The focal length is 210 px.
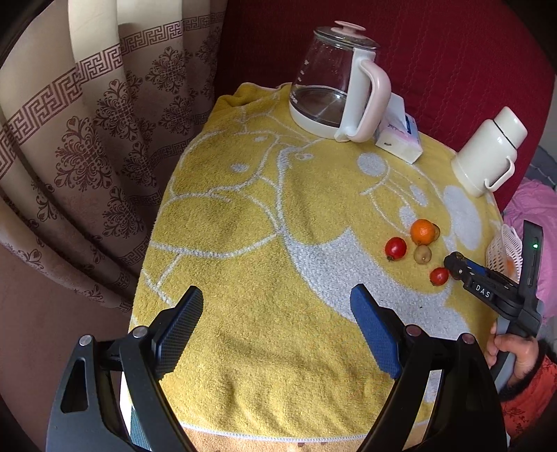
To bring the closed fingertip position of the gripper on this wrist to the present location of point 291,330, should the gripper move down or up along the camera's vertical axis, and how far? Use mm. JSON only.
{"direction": "down", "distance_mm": 69}

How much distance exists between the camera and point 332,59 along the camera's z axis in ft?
0.745

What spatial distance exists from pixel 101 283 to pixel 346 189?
488 mm

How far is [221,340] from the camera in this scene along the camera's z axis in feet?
0.596

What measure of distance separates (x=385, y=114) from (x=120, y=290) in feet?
2.200

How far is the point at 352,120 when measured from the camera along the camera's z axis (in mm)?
285

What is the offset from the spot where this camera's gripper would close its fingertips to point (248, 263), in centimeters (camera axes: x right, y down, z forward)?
(-3.0, 0.2, 9.6)

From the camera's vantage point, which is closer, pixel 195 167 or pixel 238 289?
pixel 238 289

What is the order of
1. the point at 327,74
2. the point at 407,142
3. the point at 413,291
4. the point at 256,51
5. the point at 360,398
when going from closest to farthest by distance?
the point at 360,398 → the point at 413,291 → the point at 327,74 → the point at 407,142 → the point at 256,51

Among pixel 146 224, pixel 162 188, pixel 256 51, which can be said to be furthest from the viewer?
pixel 256 51

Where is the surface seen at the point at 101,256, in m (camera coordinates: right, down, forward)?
(-0.344, 0.052, 0.315)

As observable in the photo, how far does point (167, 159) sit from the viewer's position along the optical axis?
629 mm

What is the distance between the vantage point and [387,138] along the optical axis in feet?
1.091

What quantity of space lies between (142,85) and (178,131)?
0.673 ft

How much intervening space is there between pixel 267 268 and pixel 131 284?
1.351ft

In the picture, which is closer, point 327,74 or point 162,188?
point 327,74

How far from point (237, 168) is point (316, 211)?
0.122 m

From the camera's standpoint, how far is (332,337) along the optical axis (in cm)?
20.1

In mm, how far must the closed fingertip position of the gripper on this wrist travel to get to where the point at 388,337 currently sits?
76

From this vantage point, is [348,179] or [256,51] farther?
[256,51]

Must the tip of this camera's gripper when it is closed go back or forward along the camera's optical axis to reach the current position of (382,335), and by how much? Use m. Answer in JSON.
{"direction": "back", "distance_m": 0.056}

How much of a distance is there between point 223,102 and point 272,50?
558 mm

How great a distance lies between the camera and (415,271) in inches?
9.79

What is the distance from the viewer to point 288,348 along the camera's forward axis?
193 millimetres

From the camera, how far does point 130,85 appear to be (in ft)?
1.143

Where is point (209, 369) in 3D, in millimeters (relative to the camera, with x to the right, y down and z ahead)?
(-63, 131, 163)

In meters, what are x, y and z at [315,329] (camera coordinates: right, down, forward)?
(0.040, 0.104, 0.204)
